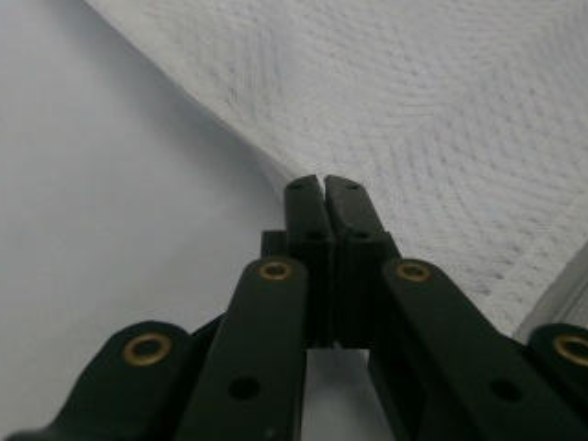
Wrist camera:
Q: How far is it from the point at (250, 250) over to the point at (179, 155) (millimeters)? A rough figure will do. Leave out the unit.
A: 40
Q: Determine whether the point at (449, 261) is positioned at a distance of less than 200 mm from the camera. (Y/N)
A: Y
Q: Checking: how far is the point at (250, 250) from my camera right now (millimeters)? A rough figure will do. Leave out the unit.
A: 115
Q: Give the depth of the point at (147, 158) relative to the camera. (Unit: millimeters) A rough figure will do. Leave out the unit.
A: 126
